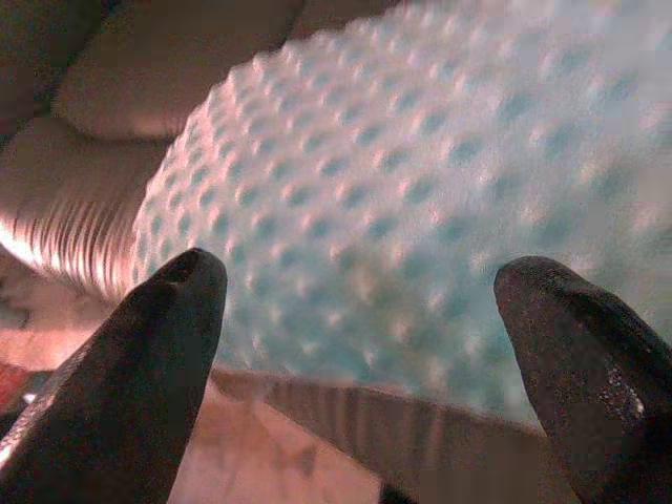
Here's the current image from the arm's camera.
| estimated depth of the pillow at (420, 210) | 12.9 centimetres |
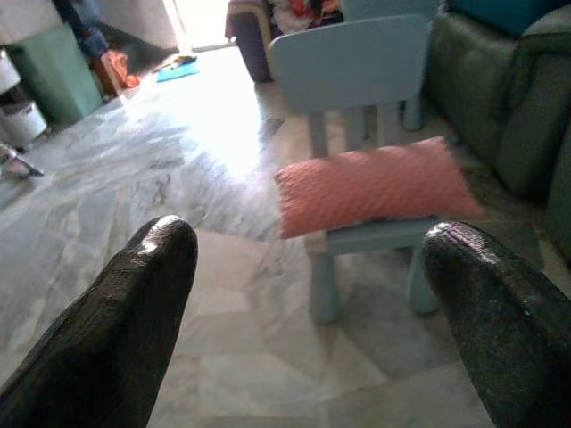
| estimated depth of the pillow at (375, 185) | 78.5 centimetres |
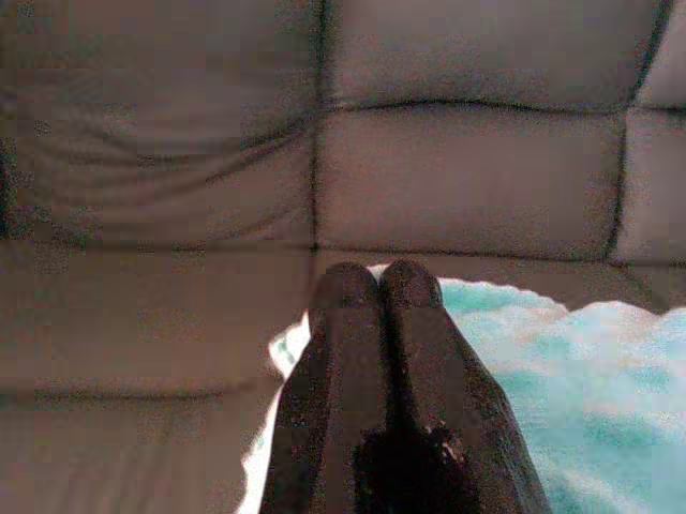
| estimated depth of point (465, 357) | 6.7 centimetres |
